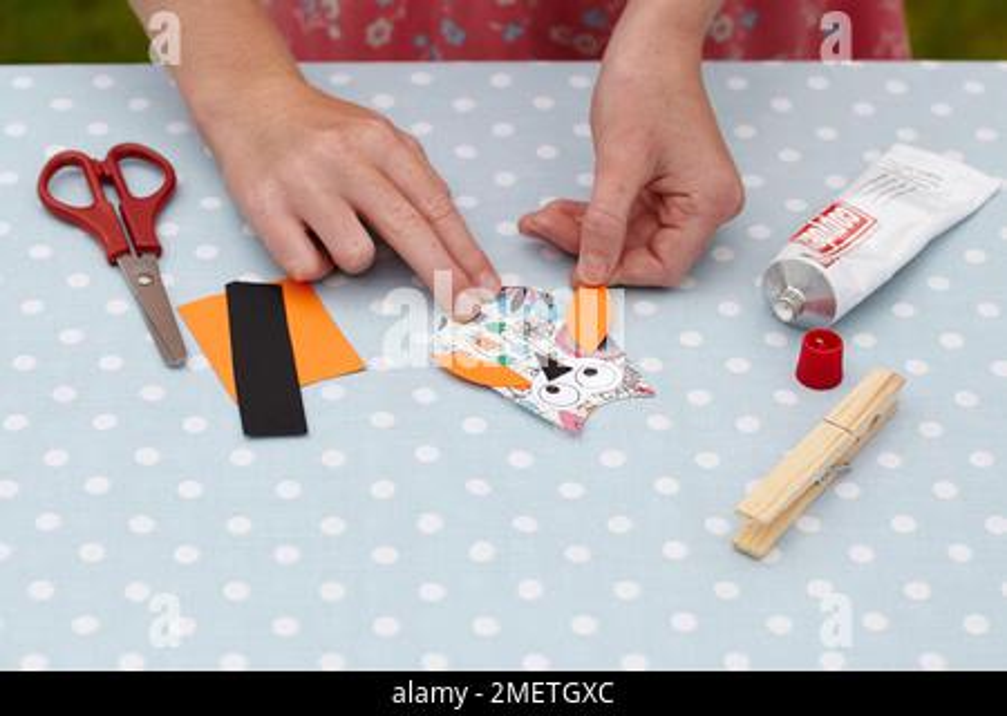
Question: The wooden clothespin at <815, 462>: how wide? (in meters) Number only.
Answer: 0.02

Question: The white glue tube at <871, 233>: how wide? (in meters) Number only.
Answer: 0.05

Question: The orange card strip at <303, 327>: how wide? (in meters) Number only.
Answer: 0.09

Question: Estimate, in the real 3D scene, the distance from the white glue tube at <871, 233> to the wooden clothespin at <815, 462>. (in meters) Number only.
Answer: 0.17

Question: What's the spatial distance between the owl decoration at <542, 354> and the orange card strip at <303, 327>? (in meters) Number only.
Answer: 0.12

